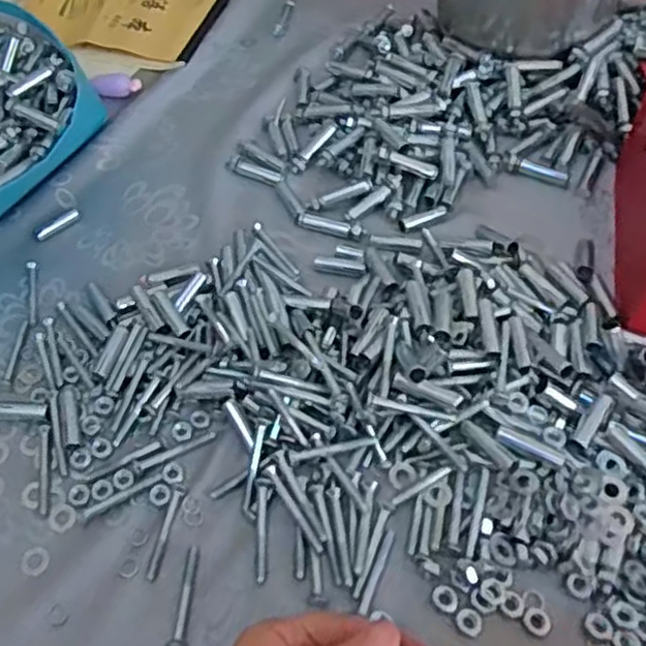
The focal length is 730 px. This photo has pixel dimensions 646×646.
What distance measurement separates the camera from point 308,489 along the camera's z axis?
18.03 inches

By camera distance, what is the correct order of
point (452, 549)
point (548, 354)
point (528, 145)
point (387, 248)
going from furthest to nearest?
point (528, 145), point (387, 248), point (548, 354), point (452, 549)

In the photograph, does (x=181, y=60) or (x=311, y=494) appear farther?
(x=181, y=60)

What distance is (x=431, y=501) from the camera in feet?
1.510

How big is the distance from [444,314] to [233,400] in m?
0.151

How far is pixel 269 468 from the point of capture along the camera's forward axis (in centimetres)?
46.0

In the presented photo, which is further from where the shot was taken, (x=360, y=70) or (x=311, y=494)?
(x=360, y=70)

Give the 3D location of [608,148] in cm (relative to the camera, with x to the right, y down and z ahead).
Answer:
(23.6, -14.9, 64.2)

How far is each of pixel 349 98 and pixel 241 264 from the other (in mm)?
212

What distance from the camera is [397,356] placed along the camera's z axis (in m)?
0.485

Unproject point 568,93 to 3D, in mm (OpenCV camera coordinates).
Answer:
(209, -200, 648)

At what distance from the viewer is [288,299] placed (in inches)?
20.85

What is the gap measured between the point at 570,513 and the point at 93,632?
0.906 ft

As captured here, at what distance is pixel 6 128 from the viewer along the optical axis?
1.724ft

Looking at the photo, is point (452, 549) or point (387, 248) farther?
point (387, 248)

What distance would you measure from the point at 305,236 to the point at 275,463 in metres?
0.194

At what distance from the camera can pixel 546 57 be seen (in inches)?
26.10

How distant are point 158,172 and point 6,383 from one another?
0.760 feet

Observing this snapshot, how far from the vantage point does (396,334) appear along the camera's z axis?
494mm

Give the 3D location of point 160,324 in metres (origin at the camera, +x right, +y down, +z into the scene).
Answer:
(-0.115, 0.000, 0.509)

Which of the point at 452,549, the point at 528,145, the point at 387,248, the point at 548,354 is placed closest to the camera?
the point at 452,549

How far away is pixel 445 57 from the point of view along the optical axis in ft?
2.195

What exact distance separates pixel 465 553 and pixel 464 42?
0.458 metres
